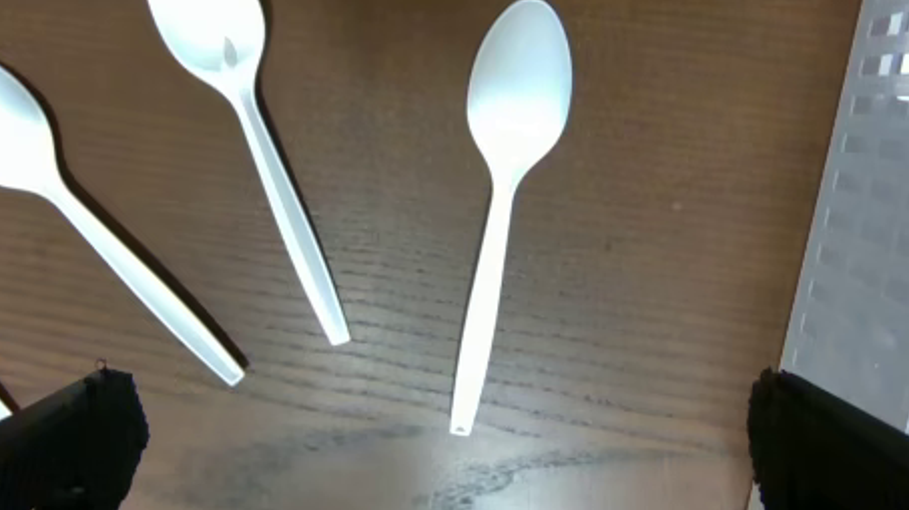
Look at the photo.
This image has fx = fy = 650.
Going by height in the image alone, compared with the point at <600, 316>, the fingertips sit lower.
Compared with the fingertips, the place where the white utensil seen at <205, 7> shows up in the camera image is higher.
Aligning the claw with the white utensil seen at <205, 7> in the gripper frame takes 0.082 metres left and 0.025 metres up.
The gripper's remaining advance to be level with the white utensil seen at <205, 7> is 0.164 metres.
